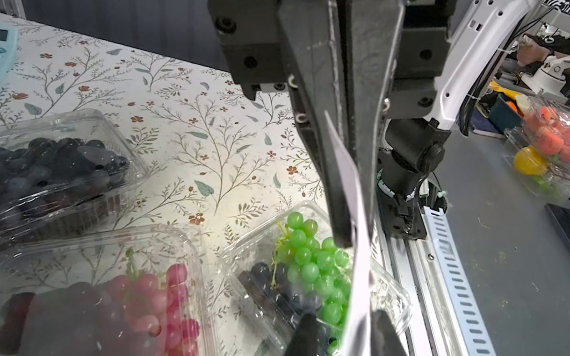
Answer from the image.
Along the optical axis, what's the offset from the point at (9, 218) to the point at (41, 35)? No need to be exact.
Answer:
32 centimetres.
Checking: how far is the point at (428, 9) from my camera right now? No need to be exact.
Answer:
11 centimetres.
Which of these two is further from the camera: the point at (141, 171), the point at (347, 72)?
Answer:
The point at (141, 171).
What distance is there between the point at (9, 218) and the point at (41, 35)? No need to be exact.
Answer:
47 centimetres.
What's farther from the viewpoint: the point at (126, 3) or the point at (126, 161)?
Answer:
The point at (126, 3).
